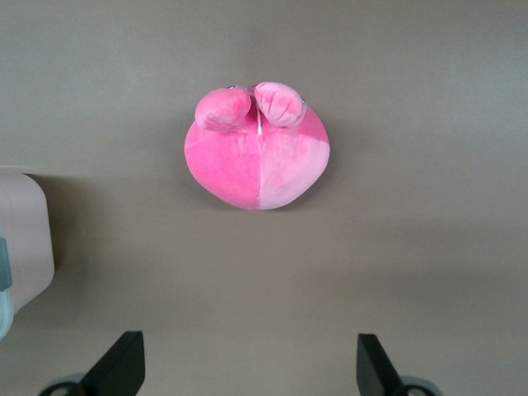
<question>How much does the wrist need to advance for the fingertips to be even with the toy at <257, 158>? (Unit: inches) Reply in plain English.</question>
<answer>The along-axis distance from the fingertips to the toy at <257, 158> works out to 10.1 inches.</answer>
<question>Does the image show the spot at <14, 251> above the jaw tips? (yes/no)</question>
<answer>Yes.</answer>
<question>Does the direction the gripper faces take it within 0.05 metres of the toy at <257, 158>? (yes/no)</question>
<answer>No</answer>
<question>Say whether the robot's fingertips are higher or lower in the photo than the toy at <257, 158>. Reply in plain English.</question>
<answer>The robot's fingertips are lower in the photo.</answer>
